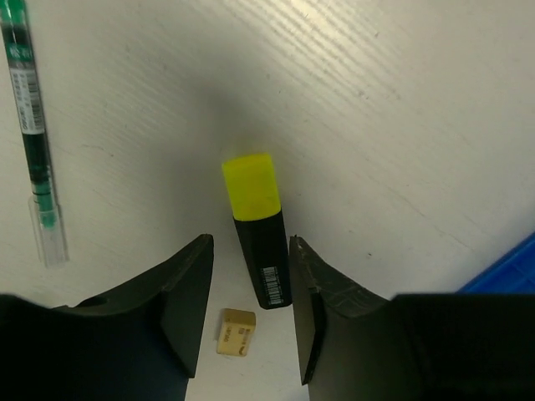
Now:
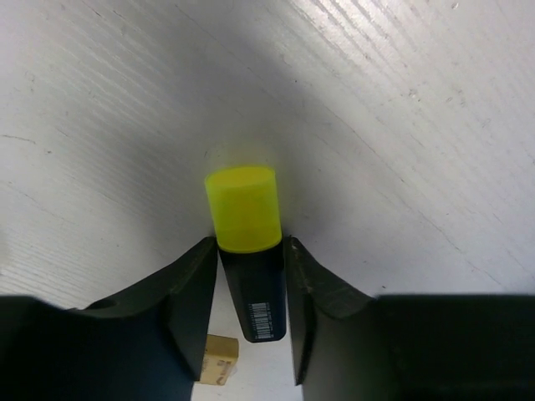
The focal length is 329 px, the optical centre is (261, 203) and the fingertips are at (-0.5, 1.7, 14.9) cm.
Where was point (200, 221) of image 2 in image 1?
[217, 202]
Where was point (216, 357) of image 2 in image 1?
[237, 325]
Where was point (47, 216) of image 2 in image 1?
[106, 206]
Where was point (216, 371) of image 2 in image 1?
[238, 339]
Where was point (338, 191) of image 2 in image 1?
[320, 172]
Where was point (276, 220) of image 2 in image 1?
[275, 192]
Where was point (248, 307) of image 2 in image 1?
[260, 271]
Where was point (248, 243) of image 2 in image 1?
[255, 211]
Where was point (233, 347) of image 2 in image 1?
[251, 317]
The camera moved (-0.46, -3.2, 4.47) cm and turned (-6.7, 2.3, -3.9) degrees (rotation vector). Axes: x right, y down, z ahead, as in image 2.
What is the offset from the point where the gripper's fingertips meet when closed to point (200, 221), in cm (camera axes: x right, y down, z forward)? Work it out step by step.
Same point in image 1: (217, 202)
Lens distortion: small
Corrected for the turn = (217, 202) rotated by (6.7, -2.3, 3.9) degrees = (205, 160)
Shift in y = 160 − 221 = -61 px
Pixels from centre = 160 − 203 = -43 px
Depth = (focal length × move down − pixels from centre × move ahead) / shift = (329 × (-3.2) − (-43) × 4.47) / (-61) = (-1052.8 − (-192.21)) / (-61) = -860.59 / (-61) = 14.1 cm
Right of the camera = (x − centre x) × depth / focal length = (200 − 261) × 14.1 / 329 = -2.6 cm
Down from the camera = (y − centre y) × depth / focal length = (221 − 203) × 14.1 / 329 = 0.8 cm
Offset = (right, down, depth) − fingertips = (-2.6, 0.8, 14.1) − (-0.5, 1.7, 14.9) = (-2.1, -0.9, -0.8) cm
Would the fingertips close on that exact spot? maybe
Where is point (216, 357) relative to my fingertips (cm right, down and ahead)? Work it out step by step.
Same point in image 1: (237, 325)
Lens distortion: small
Corrected for the turn = (237, 325) rotated by (6.7, -2.3, 3.9) degrees = (218, 281)
Shift in y = 281 − 357 = -76 px
Pixels from centre = 281 − 203 = 78 px
Depth = (focal length × move down − pixels from centre × move ahead) / shift = (329 × (-3.2) − 78 × 4.47) / (-76) = (-1052.8 − 348.66) / (-76) = -1401.46 / (-76) = 18.4 cm
Right of the camera = (x − centre x) × depth / focal length = (216 − 261) × 18.4 / 329 = -2.5 cm
Down from the camera = (y − centre y) × depth / focal length = (357 − 203) × 18.4 / 329 = 8.6 cm
Offset = (right, down, depth) − fingertips = (-2.5, 8.6, 18.4) − (-0.5, 1.7, 14.9) = (-2.0, 6.9, 3.5) cm
Would the fingertips close on that exact spot? no
